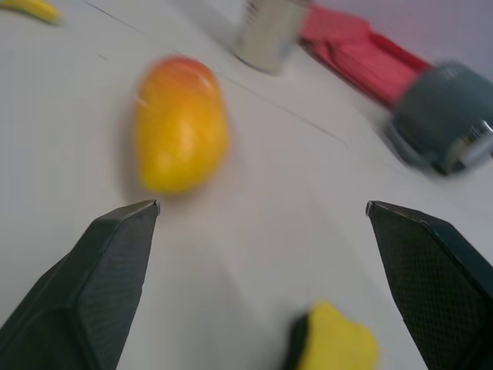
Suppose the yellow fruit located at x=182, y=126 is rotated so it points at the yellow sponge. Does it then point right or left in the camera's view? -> Right.
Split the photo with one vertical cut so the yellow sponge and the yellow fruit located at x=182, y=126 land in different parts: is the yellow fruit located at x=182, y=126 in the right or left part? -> Left.
